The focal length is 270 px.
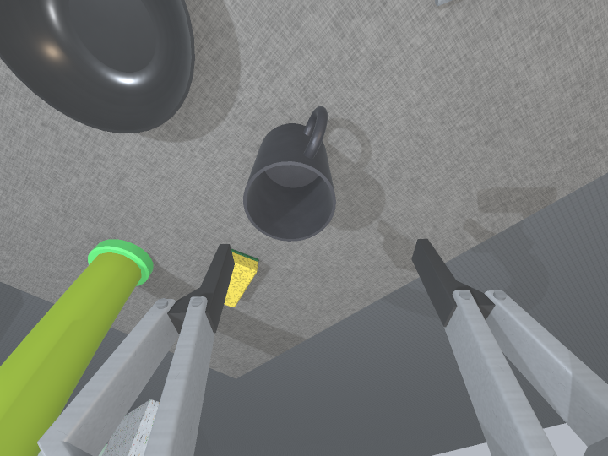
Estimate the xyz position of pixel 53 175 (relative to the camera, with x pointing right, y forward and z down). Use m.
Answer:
(-0.328, 0.352, -0.069)

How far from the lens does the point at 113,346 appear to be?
2015 mm

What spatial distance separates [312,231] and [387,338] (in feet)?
6.50

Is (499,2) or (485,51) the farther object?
(485,51)

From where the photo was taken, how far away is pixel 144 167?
0.35m

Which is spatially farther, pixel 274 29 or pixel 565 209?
pixel 565 209

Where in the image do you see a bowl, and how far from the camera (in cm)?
[102,58], 27.3 cm

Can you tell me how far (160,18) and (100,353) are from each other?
2592 millimetres

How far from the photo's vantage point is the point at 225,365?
645 millimetres

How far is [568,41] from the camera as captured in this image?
0.888 feet

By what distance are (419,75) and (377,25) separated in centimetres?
6.7

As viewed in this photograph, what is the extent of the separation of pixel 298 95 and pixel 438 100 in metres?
0.16

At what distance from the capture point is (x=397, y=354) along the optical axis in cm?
210.9

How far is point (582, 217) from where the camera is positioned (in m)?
1.35

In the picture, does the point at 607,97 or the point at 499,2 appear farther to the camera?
the point at 607,97

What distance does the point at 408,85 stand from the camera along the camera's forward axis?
0.29 m

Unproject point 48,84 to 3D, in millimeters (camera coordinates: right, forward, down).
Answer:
(-247, 260, -138)

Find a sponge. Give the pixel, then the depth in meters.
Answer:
(241,276), 0.424 meters

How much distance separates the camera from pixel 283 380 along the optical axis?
235.3 cm

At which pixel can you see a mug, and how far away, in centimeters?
(291, 188), 35.9 centimeters
